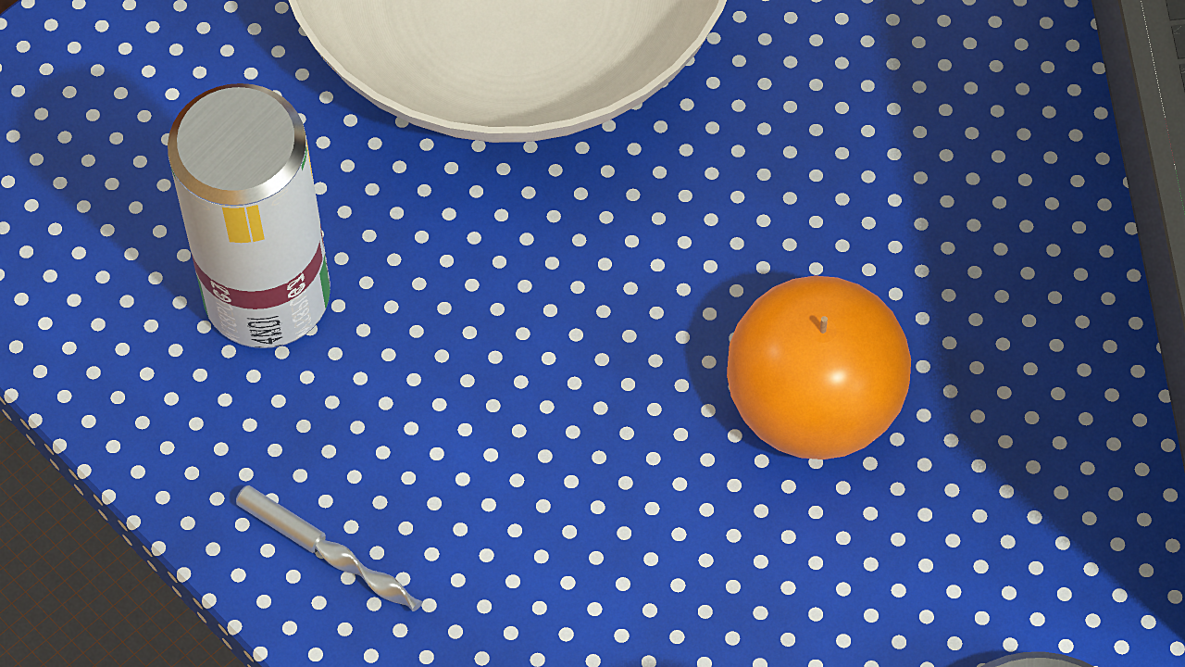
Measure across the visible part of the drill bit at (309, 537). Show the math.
Physical span ≈ 8.8 cm
Edges: (239, 492), (418, 607)
Span in pixels = √((418 - 239)² + (607 - 492)²) = 213 px
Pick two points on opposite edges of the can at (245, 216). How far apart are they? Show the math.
Physical span ≈ 5.2 cm
Edges: (186, 231), (316, 200)
Span in pixels = √((316 - 186)² + (231 - 200)²) = 134 px
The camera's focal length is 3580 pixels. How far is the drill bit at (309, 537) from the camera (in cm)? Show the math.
Depth = focal length × physical span / span in pixels = 3580 × 8.8 / 213 = 147.9 cm
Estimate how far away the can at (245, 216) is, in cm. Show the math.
Depth = focal length × physical span / span in pixels = 3580 × 5.2 / 134 = 138.9 cm
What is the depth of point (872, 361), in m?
1.404
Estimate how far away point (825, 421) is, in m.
1.404
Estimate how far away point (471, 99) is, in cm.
152.0
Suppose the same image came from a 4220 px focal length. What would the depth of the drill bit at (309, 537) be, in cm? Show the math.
Depth = focal length × physical span / span in pixels = 4220 × 8.8 / 213 = 174.3 cm
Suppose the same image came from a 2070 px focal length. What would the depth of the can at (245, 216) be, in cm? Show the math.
Depth = focal length × physical span / span in pixels = 2070 × 5.2 / 134 = 80.3 cm
